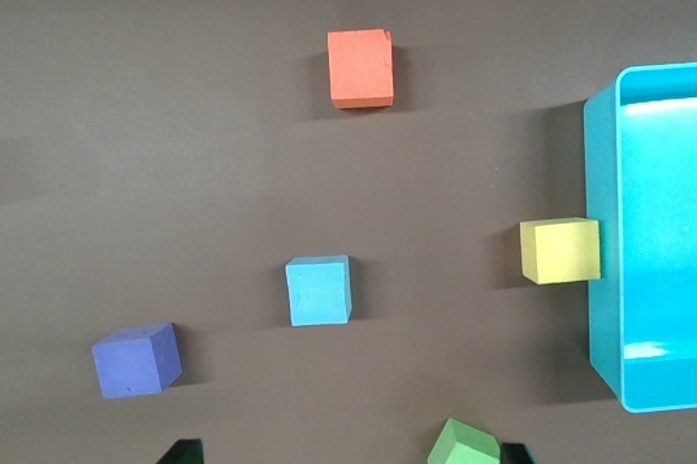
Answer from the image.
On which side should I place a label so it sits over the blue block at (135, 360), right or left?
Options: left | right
left
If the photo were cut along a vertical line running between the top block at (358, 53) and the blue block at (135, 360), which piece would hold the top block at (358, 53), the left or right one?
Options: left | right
right
